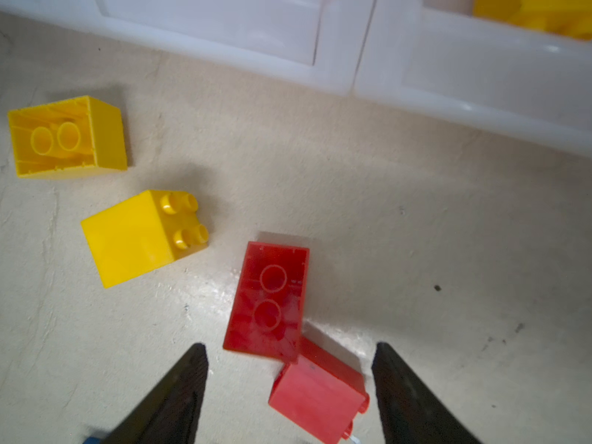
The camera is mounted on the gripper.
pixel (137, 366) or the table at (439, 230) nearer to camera The table at (439, 230)
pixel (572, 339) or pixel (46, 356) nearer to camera Pixel (572, 339)
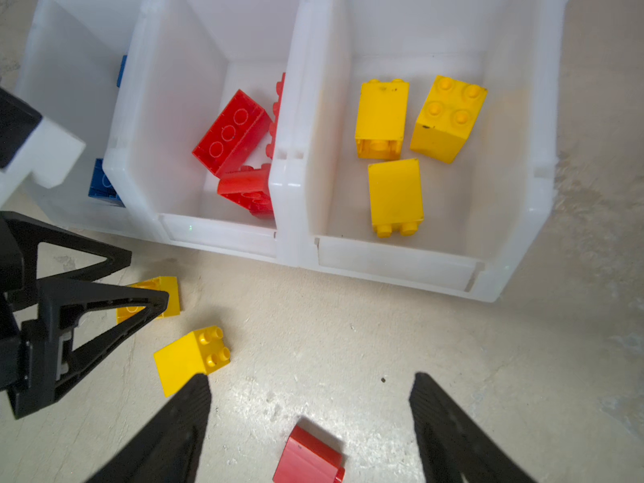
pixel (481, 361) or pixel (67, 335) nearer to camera Pixel (67, 335)
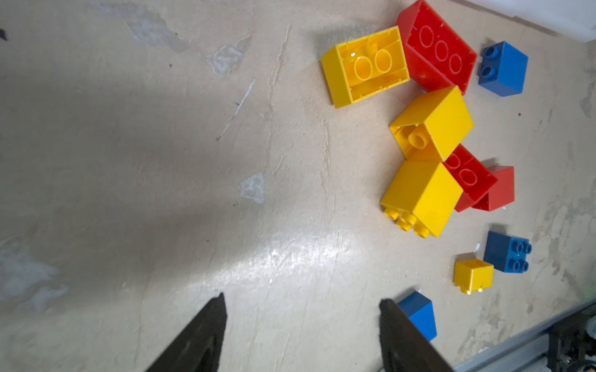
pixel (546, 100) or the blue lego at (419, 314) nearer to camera The blue lego at (419, 314)
